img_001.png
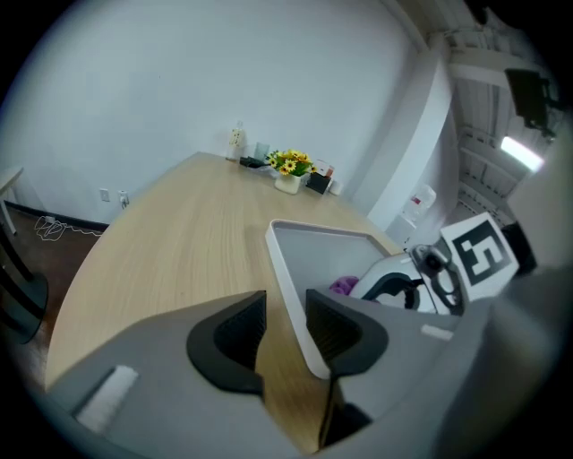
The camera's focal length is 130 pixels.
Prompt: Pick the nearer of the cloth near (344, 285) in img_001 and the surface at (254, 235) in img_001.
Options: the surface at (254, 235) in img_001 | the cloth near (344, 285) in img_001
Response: the cloth near (344, 285) in img_001

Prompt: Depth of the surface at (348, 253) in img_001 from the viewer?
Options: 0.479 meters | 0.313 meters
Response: 0.313 meters

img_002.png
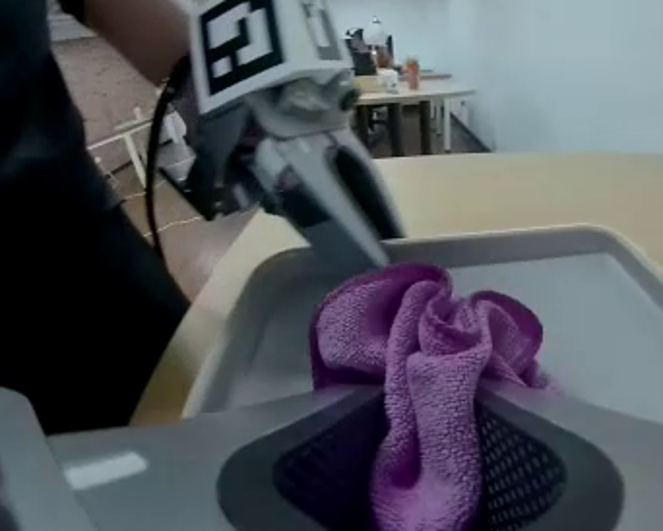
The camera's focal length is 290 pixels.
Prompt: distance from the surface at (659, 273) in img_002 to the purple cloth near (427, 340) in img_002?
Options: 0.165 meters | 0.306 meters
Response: 0.165 meters

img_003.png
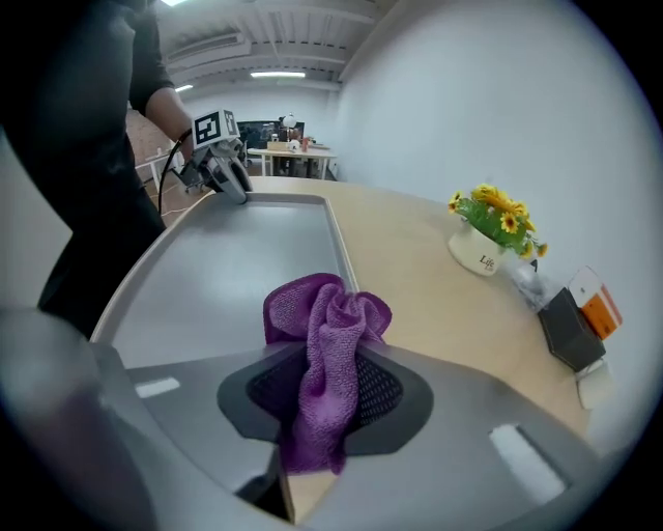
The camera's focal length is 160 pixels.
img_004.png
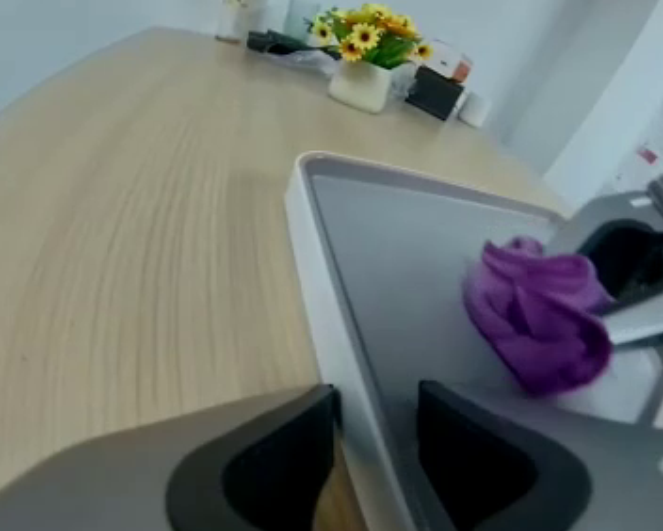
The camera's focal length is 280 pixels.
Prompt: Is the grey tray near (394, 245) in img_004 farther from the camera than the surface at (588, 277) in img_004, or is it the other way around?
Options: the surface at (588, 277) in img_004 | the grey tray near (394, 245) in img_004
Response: the grey tray near (394, 245) in img_004

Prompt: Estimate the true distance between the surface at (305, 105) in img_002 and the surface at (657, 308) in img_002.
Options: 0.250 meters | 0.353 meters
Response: 0.250 meters

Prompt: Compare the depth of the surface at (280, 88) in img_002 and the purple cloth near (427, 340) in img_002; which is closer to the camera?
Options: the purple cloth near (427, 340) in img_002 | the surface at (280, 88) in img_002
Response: the purple cloth near (427, 340) in img_002

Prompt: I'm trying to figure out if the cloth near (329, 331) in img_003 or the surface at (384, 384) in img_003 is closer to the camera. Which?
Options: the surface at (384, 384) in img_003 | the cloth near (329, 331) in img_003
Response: the surface at (384, 384) in img_003

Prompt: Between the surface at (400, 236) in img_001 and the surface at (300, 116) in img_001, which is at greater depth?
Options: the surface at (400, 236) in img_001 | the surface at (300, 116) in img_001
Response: the surface at (400, 236) in img_001

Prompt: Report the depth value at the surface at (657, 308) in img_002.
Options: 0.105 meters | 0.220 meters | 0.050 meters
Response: 0.105 meters

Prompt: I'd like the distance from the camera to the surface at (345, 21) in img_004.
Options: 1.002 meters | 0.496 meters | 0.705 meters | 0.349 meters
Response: 0.349 meters

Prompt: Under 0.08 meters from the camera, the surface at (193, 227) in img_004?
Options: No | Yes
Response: No

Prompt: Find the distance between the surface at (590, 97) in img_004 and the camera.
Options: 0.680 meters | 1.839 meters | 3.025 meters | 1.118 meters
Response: 0.680 meters

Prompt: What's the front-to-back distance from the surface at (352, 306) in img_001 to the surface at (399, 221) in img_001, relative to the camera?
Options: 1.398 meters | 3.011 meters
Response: 1.398 meters

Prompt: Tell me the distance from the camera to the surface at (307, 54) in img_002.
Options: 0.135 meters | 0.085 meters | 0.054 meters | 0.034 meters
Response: 0.135 meters

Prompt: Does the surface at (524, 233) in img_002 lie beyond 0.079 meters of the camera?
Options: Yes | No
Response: Yes

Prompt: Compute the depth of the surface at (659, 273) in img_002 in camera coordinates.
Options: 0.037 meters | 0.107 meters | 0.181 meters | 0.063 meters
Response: 0.107 meters

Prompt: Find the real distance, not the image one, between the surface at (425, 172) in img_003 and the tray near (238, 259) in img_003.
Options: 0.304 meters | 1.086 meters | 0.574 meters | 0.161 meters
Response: 1.086 meters

